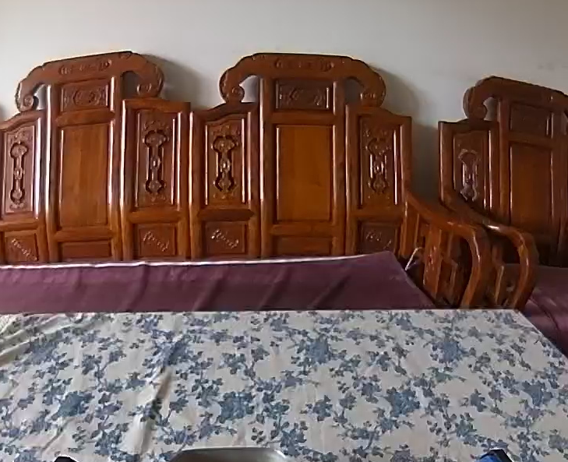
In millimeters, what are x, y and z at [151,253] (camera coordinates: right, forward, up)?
(-424, 1501, -65)

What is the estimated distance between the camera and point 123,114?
1.46 metres

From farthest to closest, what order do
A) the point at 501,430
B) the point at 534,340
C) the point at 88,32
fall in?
the point at 88,32
the point at 534,340
the point at 501,430

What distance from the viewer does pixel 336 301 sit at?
1202 millimetres

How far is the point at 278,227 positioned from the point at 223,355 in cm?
81.5

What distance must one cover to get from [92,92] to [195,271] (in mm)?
698

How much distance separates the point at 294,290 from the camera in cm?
125.7

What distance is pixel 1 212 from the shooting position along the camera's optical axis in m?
1.46

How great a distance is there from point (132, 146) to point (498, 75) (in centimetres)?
127.4

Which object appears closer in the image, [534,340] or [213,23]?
[534,340]

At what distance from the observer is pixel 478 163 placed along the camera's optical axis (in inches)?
60.99

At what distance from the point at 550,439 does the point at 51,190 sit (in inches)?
60.17

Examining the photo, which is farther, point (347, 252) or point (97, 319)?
point (347, 252)

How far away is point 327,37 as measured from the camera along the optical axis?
59.14 inches

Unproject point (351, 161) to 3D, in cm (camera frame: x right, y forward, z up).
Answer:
(21.1, 151.4, 22.5)

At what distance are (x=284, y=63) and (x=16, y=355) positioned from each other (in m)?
1.16

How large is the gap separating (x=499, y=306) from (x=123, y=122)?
1.23 m

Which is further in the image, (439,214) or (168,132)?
(168,132)

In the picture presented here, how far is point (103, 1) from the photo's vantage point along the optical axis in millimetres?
1422

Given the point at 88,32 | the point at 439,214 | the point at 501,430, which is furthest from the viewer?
the point at 88,32

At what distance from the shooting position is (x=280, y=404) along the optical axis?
614 mm

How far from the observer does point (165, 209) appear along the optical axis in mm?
1488

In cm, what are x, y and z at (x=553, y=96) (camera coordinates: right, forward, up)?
(97.6, 152.7, 54.1)
